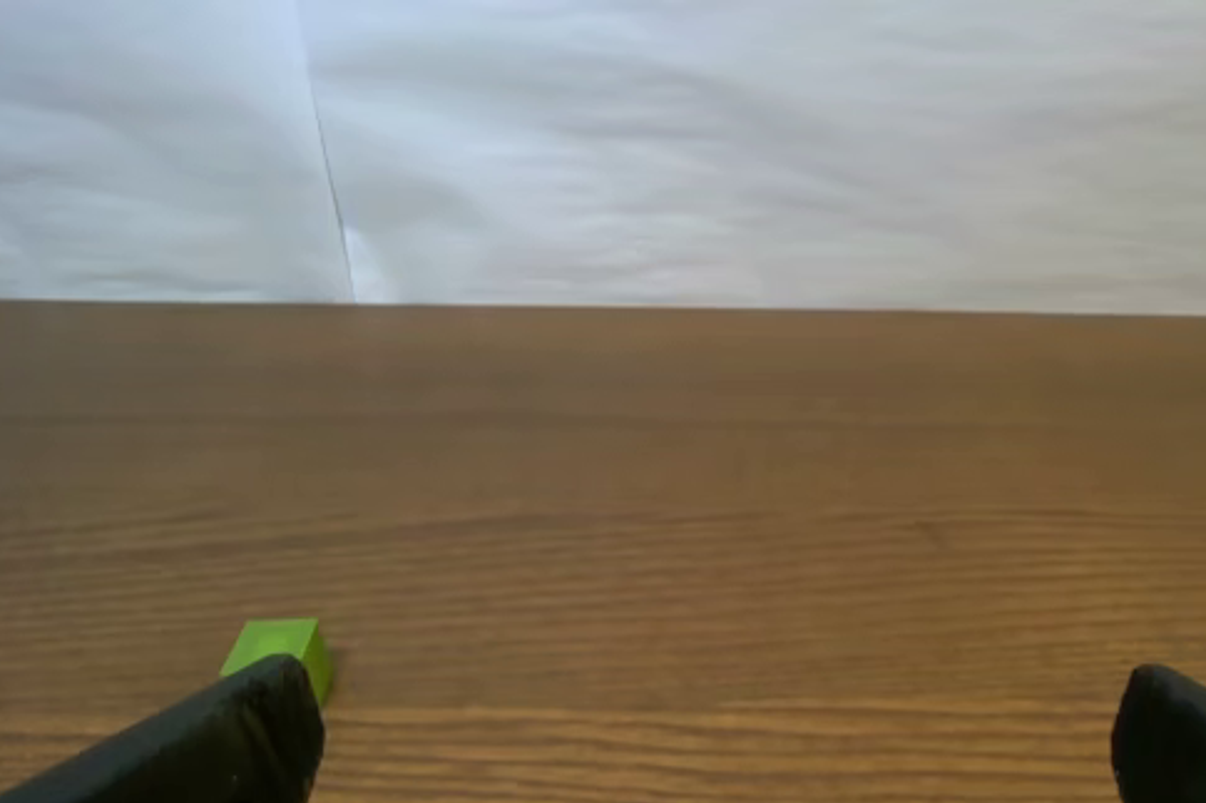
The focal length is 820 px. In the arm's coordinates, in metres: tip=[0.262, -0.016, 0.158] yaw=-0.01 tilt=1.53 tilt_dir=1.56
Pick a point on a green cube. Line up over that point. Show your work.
Green cube: pixel (272, 635)
Where the gripper would land: below the image
Error right in the image ≈ -0.165 m
Error up in the image ≈ 0.153 m
Image right, in the arm's axes = (cos(yaw), sin(yaw)) = (cos(-0.01), sin(-0.01)) = (1.000, -0.010)
Image up, in the arm's axes = (-sin(yaw), cos(yaw)) = (0.010, 1.000)
Move = error right * image right + error up * image up = -0.165 * (1.000, -0.010) + 0.153 * (0.010, 1.000) = (-0.163, 0.155) m
Target = tip + move = (0.262, -0.016) + (-0.163, 0.155) = (0.099, 0.139) m
Distance to move = sqrt((-0.163)^2 + 0.155^2) = 0.225 m
Lined up already (within 0.02 m)? 0.225 >= 0.02, so no
